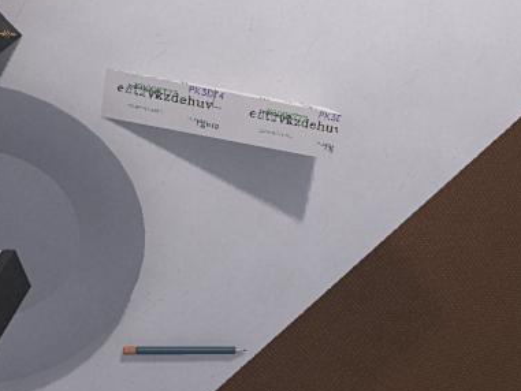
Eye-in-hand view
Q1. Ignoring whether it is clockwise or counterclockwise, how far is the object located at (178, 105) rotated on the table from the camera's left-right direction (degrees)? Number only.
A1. 10

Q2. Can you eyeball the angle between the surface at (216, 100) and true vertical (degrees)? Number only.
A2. 76

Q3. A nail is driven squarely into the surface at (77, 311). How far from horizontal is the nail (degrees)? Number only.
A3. 78

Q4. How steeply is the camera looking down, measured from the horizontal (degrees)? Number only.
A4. 69

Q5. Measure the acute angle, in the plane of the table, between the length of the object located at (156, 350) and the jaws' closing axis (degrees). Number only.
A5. 10

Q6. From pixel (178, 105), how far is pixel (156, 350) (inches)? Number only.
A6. 9.4

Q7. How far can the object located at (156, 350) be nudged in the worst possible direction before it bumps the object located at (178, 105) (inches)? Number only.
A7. 8.4

